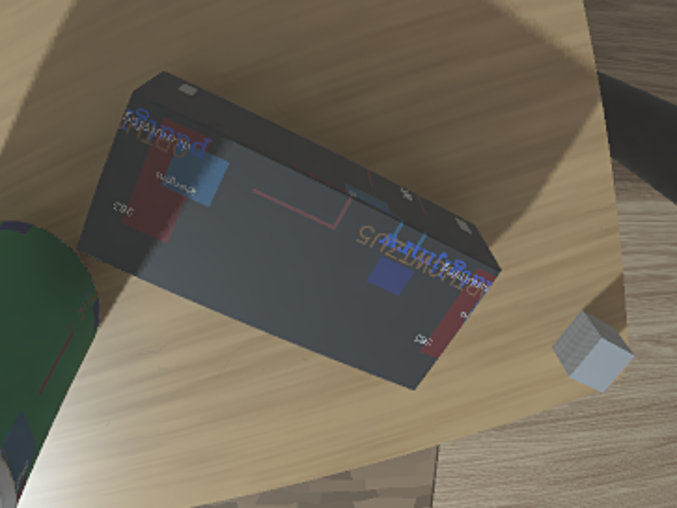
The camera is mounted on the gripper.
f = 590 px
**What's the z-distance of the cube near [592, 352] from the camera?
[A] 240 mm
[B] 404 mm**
A

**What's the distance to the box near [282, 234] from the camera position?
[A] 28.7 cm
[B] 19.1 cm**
B

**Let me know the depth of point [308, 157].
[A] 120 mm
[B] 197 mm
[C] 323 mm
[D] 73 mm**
B

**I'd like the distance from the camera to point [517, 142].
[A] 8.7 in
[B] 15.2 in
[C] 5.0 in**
A

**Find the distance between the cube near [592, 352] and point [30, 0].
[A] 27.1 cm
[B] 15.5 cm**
A

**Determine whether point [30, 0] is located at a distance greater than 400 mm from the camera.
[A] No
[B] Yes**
A

